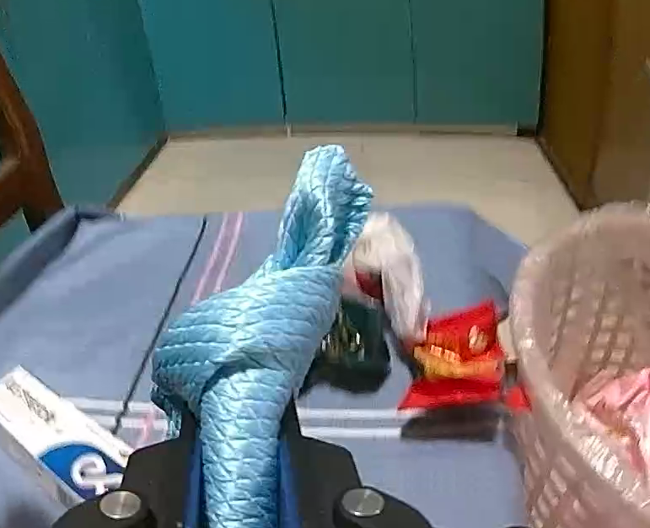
Along the camera's viewing axis, the surface at x=60, y=223 is 0.46 meters out.
The camera depth at the surface at x=561, y=193 is 1.38 meters.
The direct distance between the surface at x=561, y=193 and the surface at x=491, y=38 works out to 0.52 meters.
When the surface at x=256, y=254 and the surface at x=539, y=377 are compared by camera distance, the farther is the surface at x=256, y=254.
